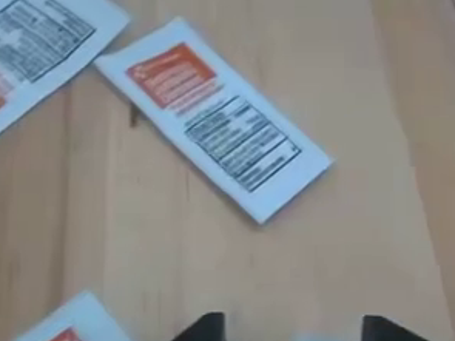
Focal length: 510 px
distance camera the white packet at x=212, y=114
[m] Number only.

0.137

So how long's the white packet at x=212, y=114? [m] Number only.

0.062

